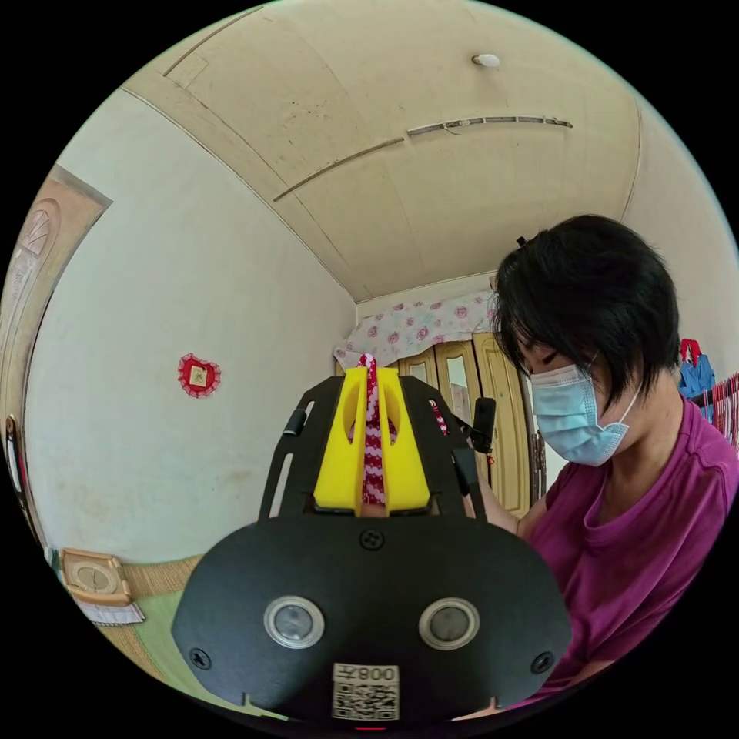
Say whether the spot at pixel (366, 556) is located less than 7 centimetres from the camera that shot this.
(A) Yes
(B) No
A
